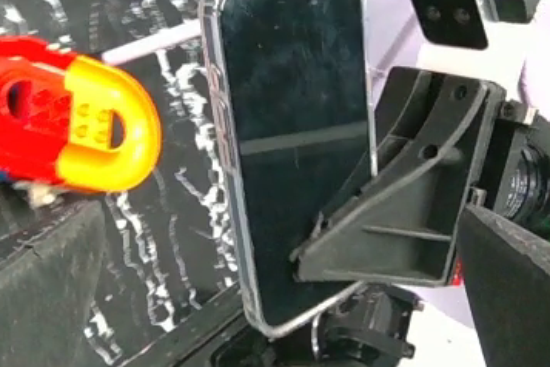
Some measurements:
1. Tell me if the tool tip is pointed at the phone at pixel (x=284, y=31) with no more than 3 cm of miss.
yes
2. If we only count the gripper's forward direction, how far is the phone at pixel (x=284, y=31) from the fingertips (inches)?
3.7
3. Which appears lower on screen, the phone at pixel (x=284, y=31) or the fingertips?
the fingertips
